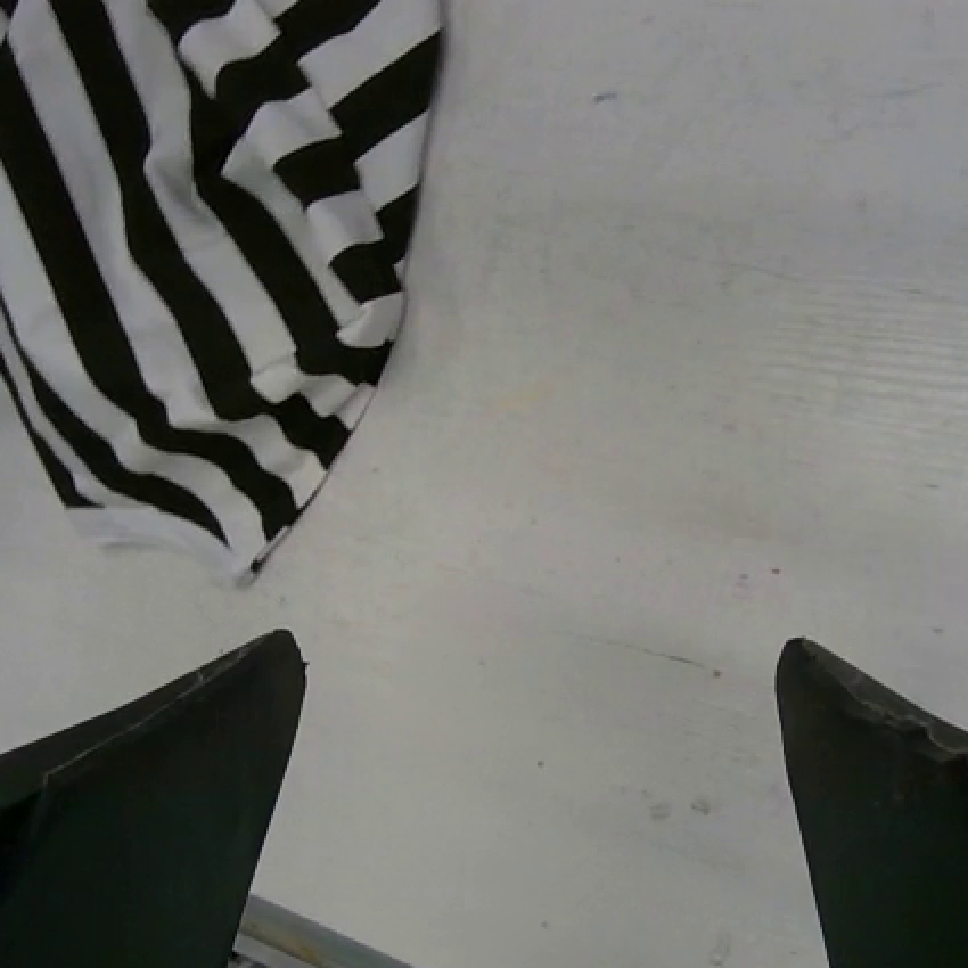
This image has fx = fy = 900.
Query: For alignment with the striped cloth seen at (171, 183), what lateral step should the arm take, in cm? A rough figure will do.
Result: left 16
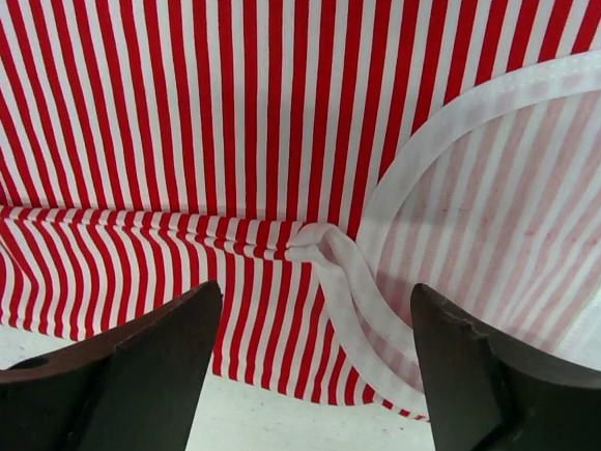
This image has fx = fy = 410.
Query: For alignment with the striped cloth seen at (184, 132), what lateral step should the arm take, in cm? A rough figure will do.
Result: left 6
